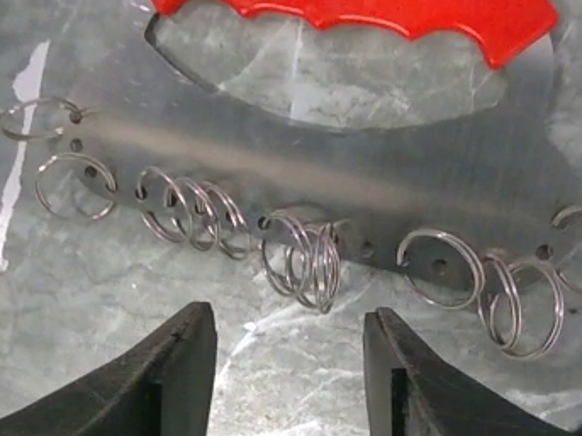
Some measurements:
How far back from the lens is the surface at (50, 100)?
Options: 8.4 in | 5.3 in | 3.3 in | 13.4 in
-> 8.4 in
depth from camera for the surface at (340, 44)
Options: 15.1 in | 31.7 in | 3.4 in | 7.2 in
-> 7.2 in
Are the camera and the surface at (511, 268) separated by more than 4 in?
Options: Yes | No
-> Yes
